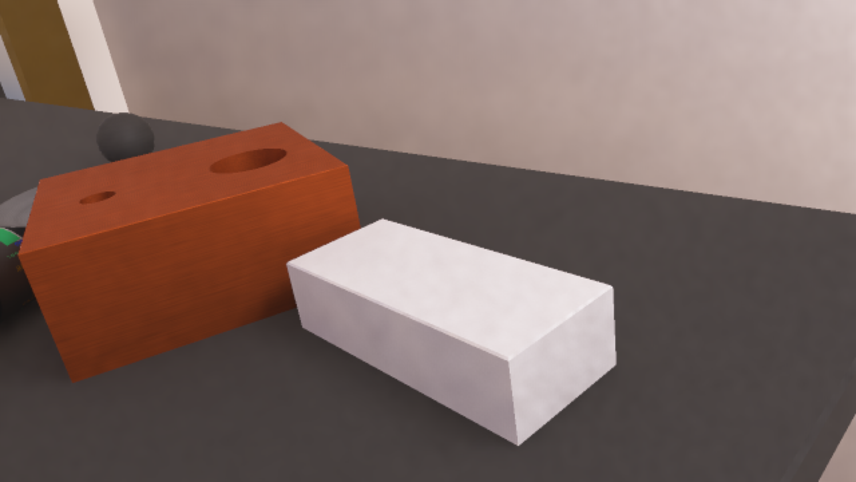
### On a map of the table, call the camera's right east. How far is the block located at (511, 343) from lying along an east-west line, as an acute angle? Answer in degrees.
47

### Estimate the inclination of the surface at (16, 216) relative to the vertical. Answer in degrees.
62

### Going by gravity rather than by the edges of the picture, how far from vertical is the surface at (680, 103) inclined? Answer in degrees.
0

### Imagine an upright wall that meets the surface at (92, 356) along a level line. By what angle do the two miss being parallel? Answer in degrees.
0

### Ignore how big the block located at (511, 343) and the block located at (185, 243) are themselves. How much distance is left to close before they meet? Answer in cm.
1.0

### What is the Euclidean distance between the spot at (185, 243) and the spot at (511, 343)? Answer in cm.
18.1

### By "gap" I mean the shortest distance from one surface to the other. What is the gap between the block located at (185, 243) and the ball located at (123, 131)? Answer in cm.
27.0

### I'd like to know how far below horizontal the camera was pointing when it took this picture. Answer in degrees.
23

